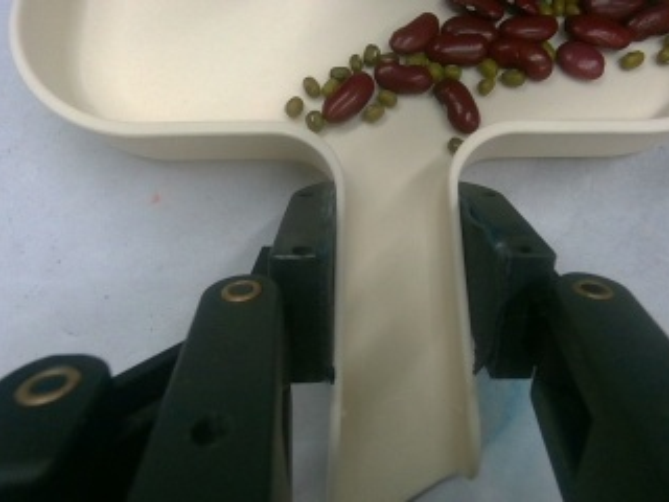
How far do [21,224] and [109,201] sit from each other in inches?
0.88

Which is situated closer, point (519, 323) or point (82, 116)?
point (519, 323)

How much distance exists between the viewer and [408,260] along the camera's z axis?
0.100 meters

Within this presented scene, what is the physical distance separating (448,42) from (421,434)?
8.9 cm

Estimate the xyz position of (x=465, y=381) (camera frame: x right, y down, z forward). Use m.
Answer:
(0.025, 0.025, 0.086)

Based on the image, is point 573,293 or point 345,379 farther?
point 345,379

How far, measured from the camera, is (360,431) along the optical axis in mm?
91

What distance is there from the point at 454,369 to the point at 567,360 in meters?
0.036

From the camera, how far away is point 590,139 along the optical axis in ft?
0.297

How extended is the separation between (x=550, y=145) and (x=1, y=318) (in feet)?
0.437

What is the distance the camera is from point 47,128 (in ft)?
0.412

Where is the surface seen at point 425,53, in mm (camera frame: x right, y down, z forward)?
(23, -49, 110)

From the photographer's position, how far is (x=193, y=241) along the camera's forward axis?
115 mm

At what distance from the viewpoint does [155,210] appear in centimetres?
11.7

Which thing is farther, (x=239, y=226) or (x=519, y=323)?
(x=239, y=226)

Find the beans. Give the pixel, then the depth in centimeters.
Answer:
(471, 51), 10.7 centimeters

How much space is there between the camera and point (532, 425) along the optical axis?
0.097 m

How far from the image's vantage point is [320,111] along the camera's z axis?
0.109m
